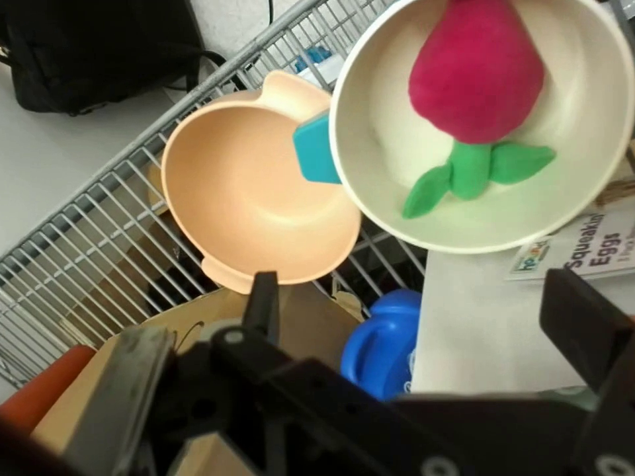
1. What's the distance from my viewpoint to the point at (325, 142)?
23.0 centimetres
2. Any idea how far the point at (550, 188) is from the point at (394, 162)?
8.1 centimetres
3. What's nearer the camera in this picture, the point at (542, 203) or the point at (509, 36)?
the point at (509, 36)
4. The point at (401, 380) — depth?
30.4 centimetres
5. what is distance between the point at (401, 380) and the point at (325, 142)
16.1 centimetres
